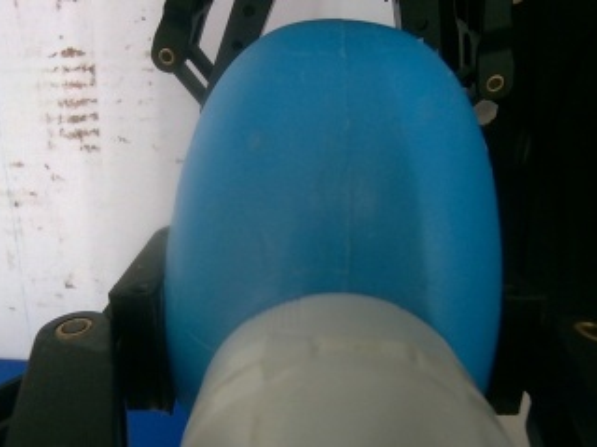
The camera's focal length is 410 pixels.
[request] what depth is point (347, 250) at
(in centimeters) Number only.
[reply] 6.9
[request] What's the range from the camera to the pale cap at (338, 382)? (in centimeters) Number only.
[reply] 5.1
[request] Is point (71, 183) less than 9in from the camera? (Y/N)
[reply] N.
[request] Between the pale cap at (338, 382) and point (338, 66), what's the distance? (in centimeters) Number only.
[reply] 5.4
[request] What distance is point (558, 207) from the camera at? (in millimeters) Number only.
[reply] 415
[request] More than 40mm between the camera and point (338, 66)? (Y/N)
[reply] Y.
